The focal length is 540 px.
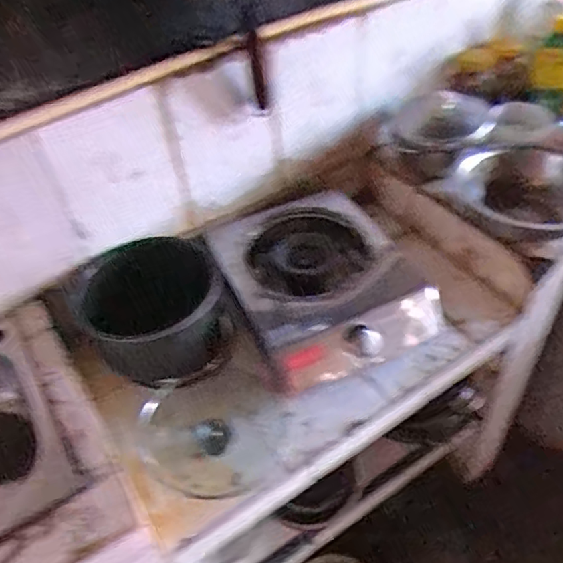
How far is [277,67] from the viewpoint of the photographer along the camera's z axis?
0.891 metres

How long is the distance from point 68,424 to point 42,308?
0.817ft

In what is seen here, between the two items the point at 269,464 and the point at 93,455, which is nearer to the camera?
the point at 93,455

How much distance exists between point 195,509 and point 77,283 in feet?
1.362

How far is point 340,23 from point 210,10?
22.2 centimetres

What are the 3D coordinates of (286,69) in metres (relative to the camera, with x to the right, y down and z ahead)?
(0.008, -0.357, 0.903)

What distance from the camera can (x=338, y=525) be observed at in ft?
3.495

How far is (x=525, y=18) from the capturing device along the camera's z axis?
3.722 ft

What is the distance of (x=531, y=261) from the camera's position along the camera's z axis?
0.901 metres

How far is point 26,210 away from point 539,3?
1092 millimetres

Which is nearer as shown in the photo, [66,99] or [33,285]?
[66,99]

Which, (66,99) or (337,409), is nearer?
(66,99)

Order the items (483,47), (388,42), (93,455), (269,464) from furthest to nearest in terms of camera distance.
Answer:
1. (483,47)
2. (388,42)
3. (269,464)
4. (93,455)

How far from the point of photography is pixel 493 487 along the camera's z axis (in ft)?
4.462

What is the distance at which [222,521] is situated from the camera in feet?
2.399

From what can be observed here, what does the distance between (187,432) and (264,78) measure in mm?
586

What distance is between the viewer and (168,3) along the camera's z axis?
0.760 meters

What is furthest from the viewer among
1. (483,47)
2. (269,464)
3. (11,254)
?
(483,47)

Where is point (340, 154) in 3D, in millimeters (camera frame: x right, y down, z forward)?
(115, -250, 1052)

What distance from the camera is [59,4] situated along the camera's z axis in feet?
1.776

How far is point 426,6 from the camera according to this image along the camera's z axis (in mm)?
939

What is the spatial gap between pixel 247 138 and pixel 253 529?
712 millimetres

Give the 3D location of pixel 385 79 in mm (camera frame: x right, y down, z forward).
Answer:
(193, -374, 996)
